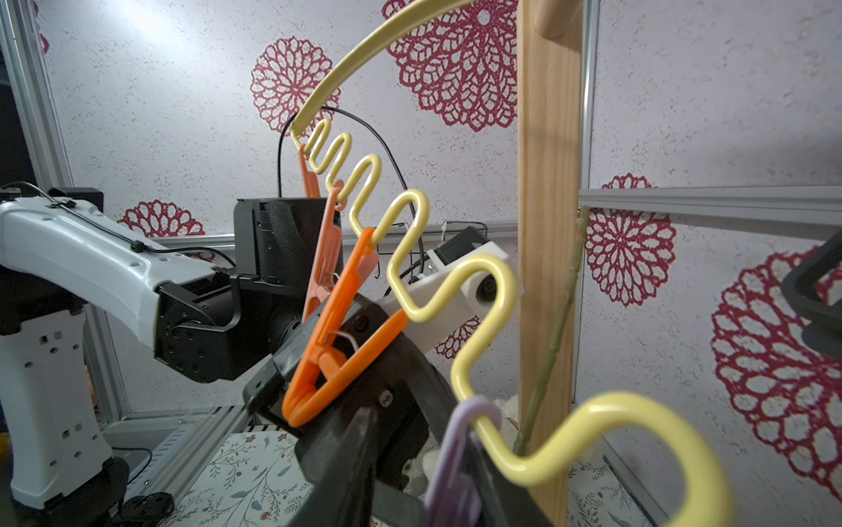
hand lateral shift for the orange clothespin located at (305, 401): left 4.6 centimeters
